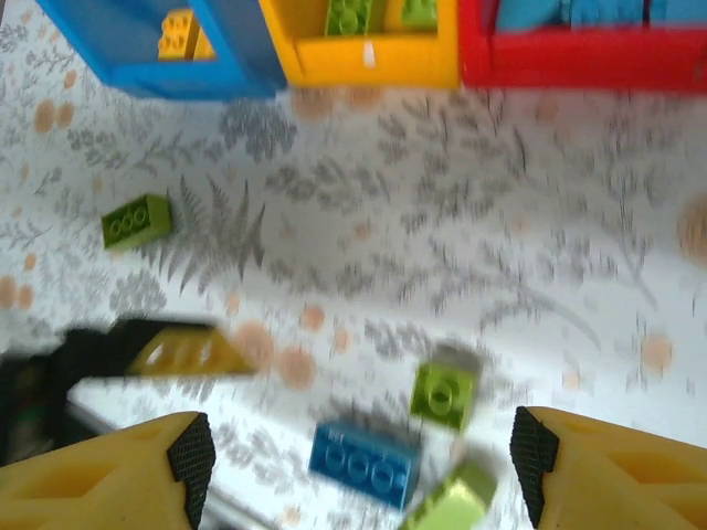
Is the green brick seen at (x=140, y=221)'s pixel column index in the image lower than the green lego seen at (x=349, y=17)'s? yes
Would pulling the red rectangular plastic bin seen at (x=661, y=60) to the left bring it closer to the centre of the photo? yes
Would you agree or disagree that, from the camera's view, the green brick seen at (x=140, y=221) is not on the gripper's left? disagree
